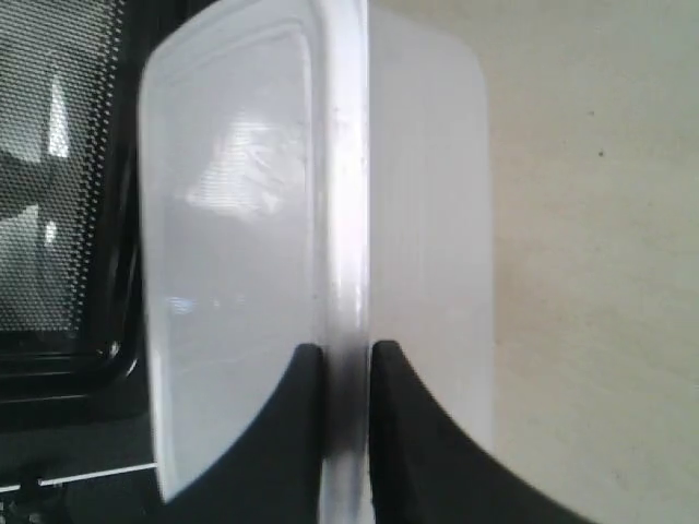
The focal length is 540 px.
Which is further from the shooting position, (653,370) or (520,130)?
(520,130)

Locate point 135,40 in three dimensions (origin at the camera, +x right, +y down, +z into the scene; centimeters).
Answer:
(-10.1, -9.4, 25.8)

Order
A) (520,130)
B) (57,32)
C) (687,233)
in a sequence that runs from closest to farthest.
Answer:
(687,233)
(520,130)
(57,32)

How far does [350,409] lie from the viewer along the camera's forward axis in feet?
0.350

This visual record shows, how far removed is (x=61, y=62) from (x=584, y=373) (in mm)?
245

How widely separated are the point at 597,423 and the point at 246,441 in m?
0.113

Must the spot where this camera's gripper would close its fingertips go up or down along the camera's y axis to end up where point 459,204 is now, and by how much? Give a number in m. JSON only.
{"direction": "up", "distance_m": 0.043}

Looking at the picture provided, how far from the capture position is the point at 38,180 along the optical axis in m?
0.247

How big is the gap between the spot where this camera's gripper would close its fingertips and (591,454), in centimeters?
8.1

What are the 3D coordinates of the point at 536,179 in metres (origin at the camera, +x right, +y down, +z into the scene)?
(0.060, -0.019, 0.171)

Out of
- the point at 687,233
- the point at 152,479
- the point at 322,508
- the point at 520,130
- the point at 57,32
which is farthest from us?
the point at 152,479

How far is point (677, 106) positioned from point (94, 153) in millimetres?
237

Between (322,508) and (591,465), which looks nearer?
(322,508)

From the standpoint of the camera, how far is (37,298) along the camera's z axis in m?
0.256

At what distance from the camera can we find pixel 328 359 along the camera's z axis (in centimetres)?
10.9

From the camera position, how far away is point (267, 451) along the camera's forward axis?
3.00 inches

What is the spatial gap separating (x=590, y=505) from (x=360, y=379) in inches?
3.55

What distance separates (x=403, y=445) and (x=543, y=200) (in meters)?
0.113

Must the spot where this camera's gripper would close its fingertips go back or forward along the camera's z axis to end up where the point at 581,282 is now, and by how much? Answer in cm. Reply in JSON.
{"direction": "forward", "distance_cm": 3.8}

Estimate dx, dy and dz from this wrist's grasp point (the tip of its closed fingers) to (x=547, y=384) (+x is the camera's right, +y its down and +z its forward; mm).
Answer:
(61, 12, 43)

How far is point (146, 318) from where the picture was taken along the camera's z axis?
265 mm

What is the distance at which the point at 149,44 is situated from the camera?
0.260 m

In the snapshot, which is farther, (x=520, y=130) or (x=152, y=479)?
(x=152, y=479)

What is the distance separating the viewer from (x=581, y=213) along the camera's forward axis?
0.160 meters

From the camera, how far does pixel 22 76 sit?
23.6cm

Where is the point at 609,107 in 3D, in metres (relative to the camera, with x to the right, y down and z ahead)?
(0.075, -0.038, 0.156)
